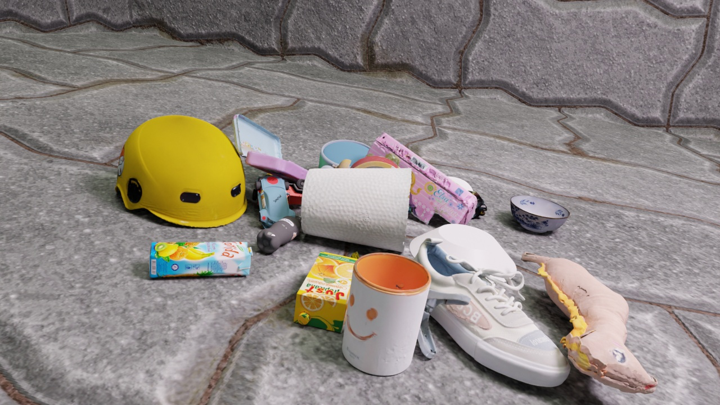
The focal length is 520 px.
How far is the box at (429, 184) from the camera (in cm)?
96.8
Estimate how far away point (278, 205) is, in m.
0.833
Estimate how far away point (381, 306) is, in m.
0.516
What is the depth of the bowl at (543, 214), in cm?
100.6
